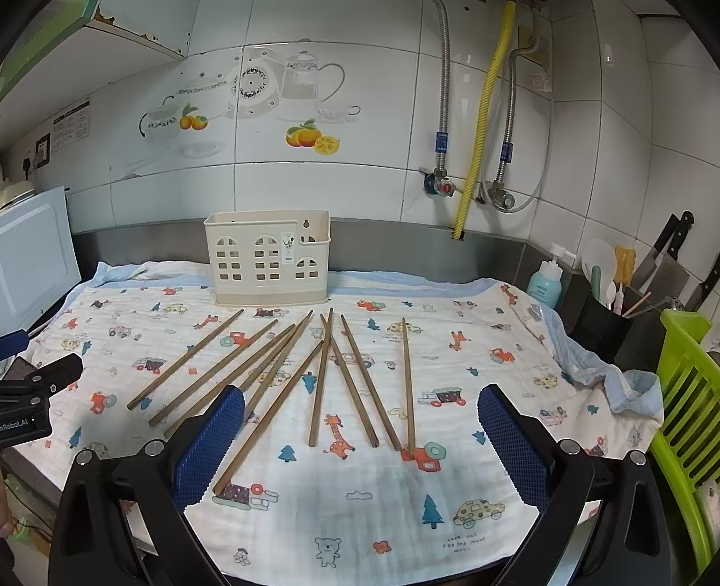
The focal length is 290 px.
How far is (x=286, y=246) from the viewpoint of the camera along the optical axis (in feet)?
1.363

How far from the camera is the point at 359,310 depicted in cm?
46.9

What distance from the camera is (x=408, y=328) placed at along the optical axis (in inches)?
17.12

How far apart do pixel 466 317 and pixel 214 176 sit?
543mm

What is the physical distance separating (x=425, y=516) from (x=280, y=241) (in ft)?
1.270

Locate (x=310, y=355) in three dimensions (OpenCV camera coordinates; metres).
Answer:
(-0.062, 0.078, 0.353)

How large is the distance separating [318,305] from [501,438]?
410 mm

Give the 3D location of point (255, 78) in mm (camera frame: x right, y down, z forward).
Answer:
(-193, -403, 402)

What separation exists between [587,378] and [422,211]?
0.433 meters

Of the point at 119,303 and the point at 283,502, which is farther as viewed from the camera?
the point at 119,303

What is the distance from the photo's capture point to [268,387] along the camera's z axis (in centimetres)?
30.4

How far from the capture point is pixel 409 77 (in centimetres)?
42.9

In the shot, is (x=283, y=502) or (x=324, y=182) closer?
(x=283, y=502)

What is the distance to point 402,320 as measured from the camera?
17.84 inches

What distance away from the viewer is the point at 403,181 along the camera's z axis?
1.739 feet

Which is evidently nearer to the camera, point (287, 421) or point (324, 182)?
point (287, 421)

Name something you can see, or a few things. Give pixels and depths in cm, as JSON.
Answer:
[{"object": "patterned cloth", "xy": [360, 503], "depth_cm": 19.5}, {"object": "cream holder", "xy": [268, 264], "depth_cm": 42.4}]

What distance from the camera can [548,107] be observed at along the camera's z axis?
0.450 meters
